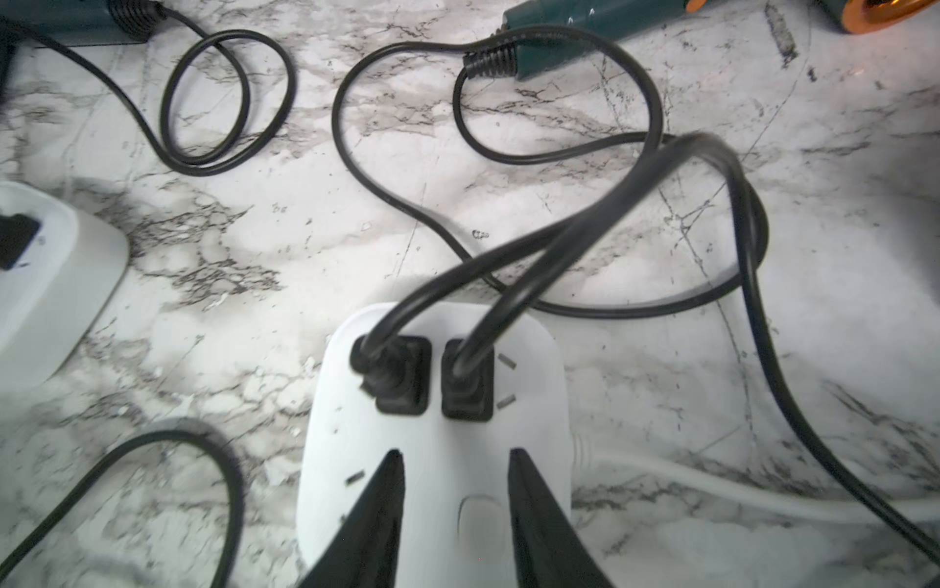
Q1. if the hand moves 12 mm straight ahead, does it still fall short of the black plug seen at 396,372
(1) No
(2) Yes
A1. 2

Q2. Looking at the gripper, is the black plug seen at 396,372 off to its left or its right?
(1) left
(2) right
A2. 1

